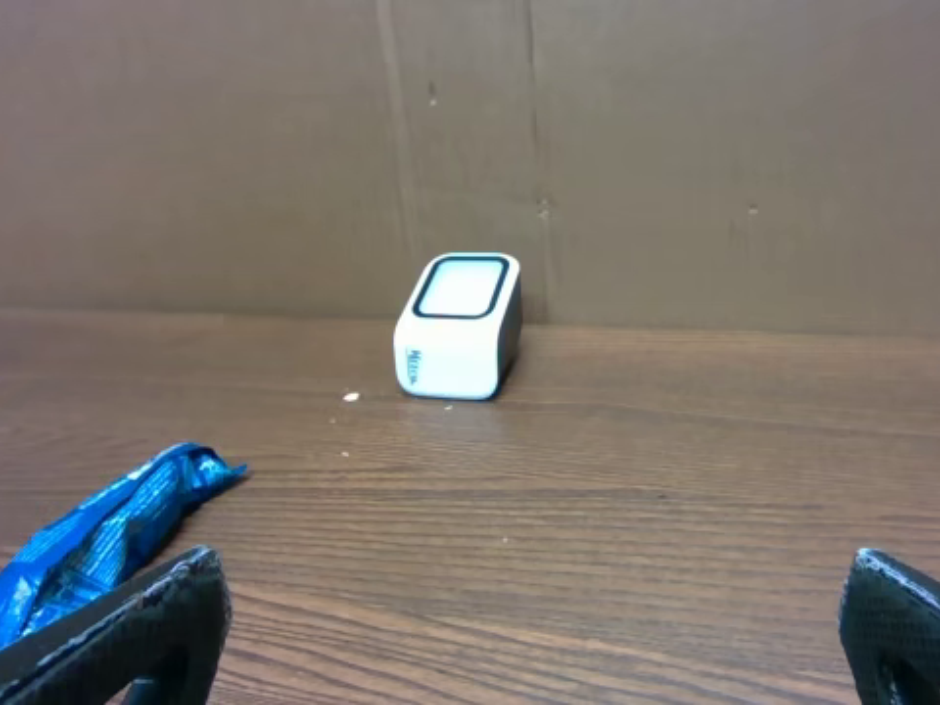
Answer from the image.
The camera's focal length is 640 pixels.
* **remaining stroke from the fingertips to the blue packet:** 19.3 centimeters
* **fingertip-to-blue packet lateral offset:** left by 23.8 centimeters
